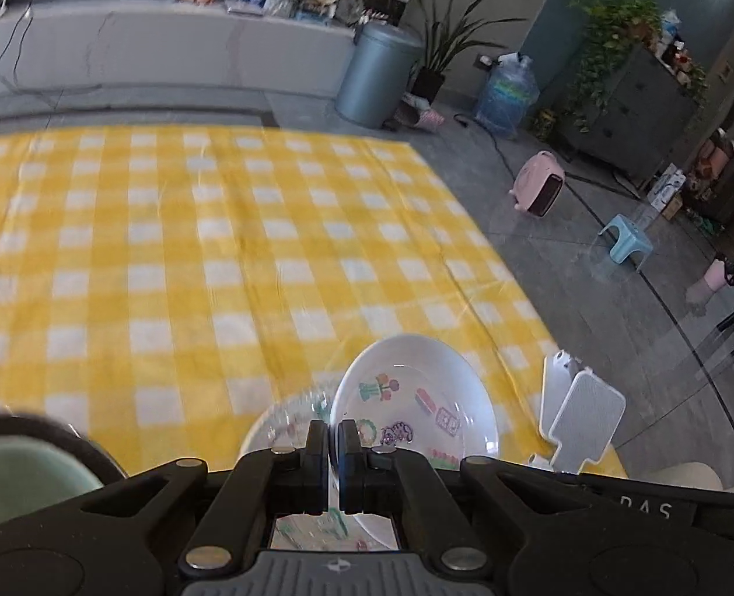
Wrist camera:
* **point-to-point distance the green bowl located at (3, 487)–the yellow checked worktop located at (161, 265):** 23.5 centimeters
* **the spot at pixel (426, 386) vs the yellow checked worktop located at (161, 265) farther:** the yellow checked worktop located at (161, 265)
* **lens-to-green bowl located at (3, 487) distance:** 11.6 centimeters
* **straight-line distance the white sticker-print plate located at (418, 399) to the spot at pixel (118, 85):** 164.9 centimeters
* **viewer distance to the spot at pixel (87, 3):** 106.5 centimeters
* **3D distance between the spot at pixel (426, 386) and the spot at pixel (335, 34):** 166.3 centimeters
